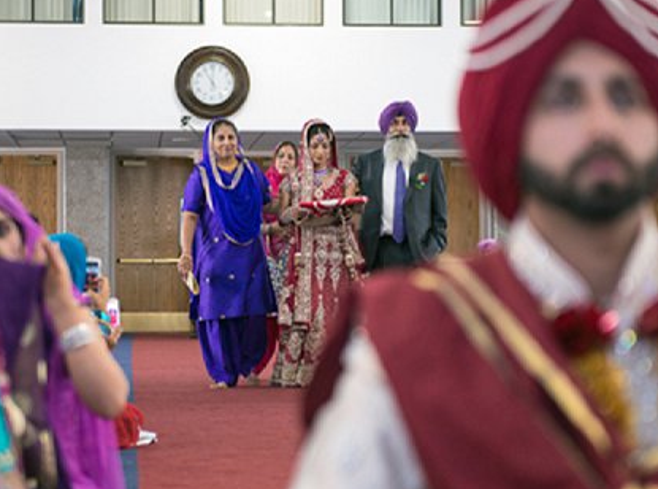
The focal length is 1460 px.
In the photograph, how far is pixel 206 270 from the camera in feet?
26.2

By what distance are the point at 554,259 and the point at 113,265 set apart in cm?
1354

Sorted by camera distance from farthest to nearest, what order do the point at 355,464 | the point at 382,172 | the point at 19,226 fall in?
the point at 382,172, the point at 19,226, the point at 355,464

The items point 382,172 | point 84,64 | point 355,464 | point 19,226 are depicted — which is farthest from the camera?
point 84,64

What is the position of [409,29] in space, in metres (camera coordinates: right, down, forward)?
(0.73, -1.93, 13.19)

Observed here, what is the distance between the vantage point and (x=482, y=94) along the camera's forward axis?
1.30 m

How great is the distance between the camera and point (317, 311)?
25.7 feet

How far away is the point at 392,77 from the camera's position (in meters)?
13.2

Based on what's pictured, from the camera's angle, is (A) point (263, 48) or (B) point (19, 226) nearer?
(B) point (19, 226)

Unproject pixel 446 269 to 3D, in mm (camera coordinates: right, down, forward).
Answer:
(104, 22, 1295)

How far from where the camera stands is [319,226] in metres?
7.84

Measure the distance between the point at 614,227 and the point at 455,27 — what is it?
478 inches

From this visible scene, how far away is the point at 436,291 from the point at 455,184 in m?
14.2

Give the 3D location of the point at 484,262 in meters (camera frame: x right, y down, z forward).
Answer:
(0.14, 0.02, 1.32)

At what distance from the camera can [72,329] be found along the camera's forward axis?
90.9 inches

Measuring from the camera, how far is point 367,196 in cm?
741

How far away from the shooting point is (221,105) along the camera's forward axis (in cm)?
1289

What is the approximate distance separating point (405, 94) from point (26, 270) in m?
11.3

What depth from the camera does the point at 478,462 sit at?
3.85 feet

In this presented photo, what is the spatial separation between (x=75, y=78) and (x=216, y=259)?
5395 millimetres

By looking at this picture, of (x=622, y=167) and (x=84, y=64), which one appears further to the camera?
(x=84, y=64)

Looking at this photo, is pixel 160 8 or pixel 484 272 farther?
pixel 160 8

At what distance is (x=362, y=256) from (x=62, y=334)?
5.50 metres
